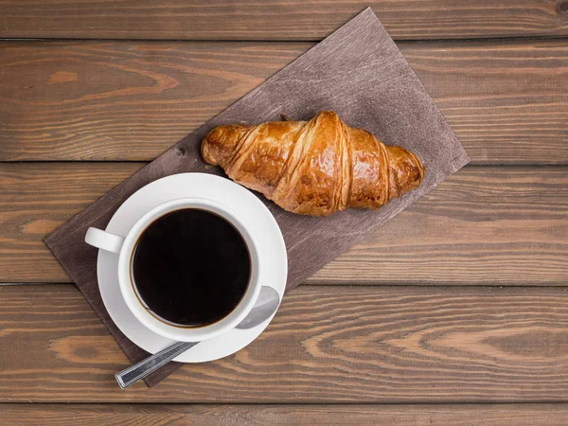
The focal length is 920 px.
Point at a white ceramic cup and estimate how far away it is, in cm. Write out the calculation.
Location: (129, 285)
Edges: (89, 228), (254, 304)
Apparent span = √((254 - 89)² + (304 - 228)²) = 182 px
Actual span ≈ 12.7 cm
Depth = focal length × actual span / apparent span = 920 × 12.7 / 182 = 64.2 cm
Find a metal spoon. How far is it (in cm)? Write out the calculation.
Location: (179, 348)
Edges: (116, 381), (279, 297)
Apparent span = √((279 - 116)² + (381 - 297)²) = 183 px
Actual span ≈ 13.6 cm
Depth = focal length × actual span / apparent span = 920 × 13.6 / 183 = 68.4 cm
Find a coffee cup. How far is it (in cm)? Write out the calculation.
Location: (146, 238)
Edges: (87, 234), (257, 294)
Apparent span = √((257 - 87)² + (294 - 234)²) = 180 px
Actual span ≈ 12.7 cm
Depth = focal length × actual span / apparent span = 920 × 12.7 / 180 = 64.9 cm
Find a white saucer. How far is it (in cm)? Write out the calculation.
Location: (174, 192)
Edges: (127, 336), (248, 190)
Apparent span = √((248 - 127)² + (336 - 190)²) = 190 px
Actual span ≈ 14.0 cm
Depth = focal length × actual span / apparent span = 920 × 14.0 / 190 = 67.8 cm
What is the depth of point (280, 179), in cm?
67.2
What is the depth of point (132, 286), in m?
0.645
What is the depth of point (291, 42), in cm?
71.7
